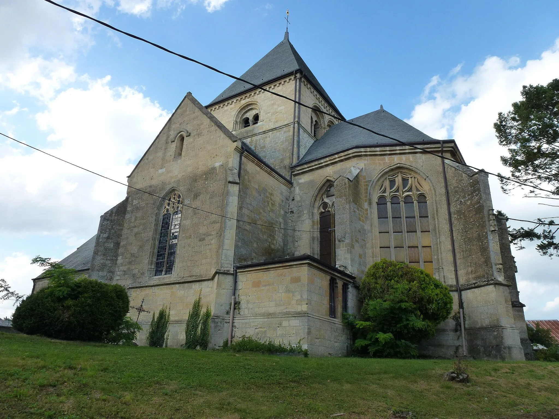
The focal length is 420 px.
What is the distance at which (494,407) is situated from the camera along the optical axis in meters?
7.55

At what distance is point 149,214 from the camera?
18312 millimetres

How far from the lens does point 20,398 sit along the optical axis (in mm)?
5684

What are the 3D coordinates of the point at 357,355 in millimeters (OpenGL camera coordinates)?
(2487, -4648, -13266)

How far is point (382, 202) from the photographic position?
695 inches

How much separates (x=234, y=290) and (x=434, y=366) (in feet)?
21.9

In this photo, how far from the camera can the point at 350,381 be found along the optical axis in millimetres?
8422

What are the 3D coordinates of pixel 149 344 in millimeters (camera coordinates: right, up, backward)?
(-4687, -4864, -15000)

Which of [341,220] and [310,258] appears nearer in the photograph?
[310,258]

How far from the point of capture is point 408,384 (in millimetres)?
8539

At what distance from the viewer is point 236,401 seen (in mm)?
6766

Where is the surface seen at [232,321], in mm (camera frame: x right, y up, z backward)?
(-1511, -3637, -13539)

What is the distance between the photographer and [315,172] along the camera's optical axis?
19.7m

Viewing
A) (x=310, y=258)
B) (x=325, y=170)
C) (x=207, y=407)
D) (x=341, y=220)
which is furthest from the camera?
(x=325, y=170)

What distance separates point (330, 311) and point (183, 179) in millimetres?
8594

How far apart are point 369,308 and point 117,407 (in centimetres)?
895

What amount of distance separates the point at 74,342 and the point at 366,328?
8619 mm

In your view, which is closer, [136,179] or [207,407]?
[207,407]

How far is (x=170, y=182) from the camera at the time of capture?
18.4 metres

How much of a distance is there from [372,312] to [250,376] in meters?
5.91

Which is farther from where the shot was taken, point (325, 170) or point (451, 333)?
point (325, 170)

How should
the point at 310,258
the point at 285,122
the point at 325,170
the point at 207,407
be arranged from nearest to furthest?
1. the point at 207,407
2. the point at 310,258
3. the point at 325,170
4. the point at 285,122

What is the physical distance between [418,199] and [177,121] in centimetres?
1151
